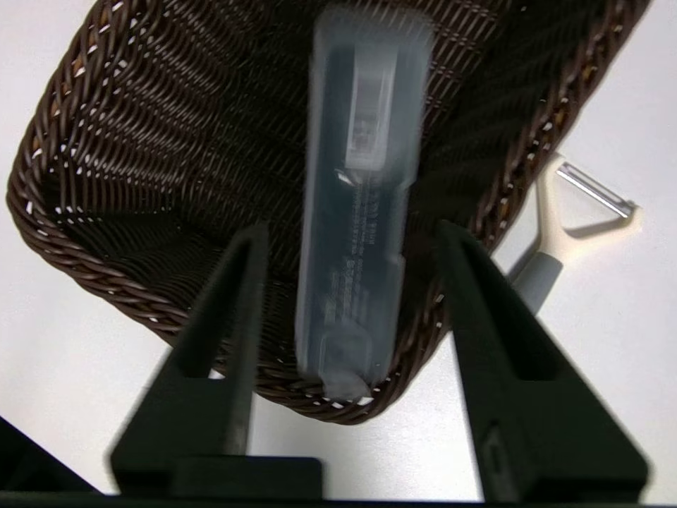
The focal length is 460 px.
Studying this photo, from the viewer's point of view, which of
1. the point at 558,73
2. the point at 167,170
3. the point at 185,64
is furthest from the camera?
the point at 167,170

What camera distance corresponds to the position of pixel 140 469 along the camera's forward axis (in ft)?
0.234

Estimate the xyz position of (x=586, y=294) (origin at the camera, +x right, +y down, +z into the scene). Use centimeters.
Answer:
(16.3, 2.7, 31.1)

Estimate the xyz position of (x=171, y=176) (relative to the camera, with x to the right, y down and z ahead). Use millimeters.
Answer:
(-107, -49, 287)

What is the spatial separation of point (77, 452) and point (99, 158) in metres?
0.200

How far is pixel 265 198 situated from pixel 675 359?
0.288 meters

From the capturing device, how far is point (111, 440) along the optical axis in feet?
0.967

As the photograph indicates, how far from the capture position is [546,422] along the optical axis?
8.2 centimetres

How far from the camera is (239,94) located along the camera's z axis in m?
0.298

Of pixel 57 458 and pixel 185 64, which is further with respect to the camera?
pixel 57 458

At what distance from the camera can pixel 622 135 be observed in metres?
0.315

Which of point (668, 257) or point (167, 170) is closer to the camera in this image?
point (167, 170)

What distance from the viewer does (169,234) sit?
27.1 centimetres

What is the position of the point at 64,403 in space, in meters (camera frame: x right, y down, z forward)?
(-0.184, 0.101, 0.294)

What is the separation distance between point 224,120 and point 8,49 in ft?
0.520

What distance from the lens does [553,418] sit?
8.3 centimetres

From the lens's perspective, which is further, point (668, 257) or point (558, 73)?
point (668, 257)

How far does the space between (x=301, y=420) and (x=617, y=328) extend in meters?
0.217

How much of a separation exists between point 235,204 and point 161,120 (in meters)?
0.068

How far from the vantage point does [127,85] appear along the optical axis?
0.750 ft

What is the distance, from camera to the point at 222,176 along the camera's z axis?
29.7cm

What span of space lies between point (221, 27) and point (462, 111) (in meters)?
0.156

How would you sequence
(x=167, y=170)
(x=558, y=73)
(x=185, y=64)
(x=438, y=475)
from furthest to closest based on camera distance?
(x=438, y=475) → (x=167, y=170) → (x=185, y=64) → (x=558, y=73)
